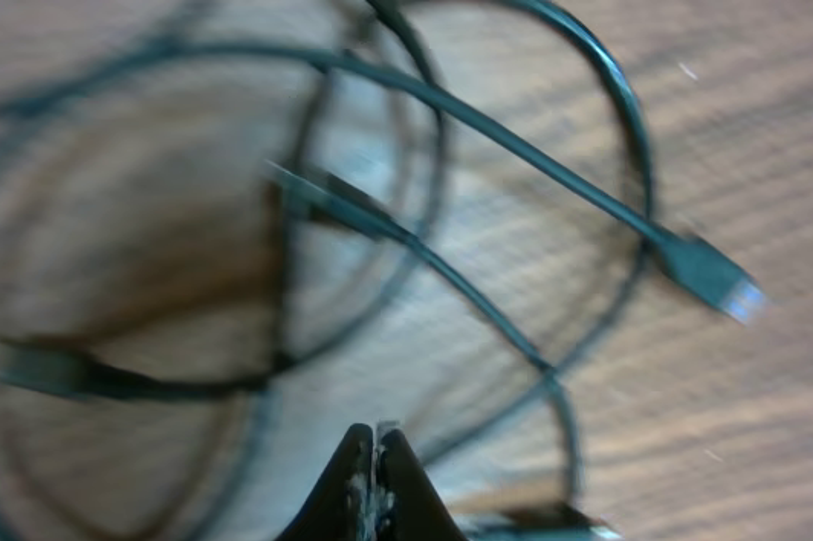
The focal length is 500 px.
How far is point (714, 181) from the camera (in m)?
0.158
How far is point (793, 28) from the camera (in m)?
0.157
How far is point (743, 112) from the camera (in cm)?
15.7
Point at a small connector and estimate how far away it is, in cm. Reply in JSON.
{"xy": [702, 269], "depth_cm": 14.4}
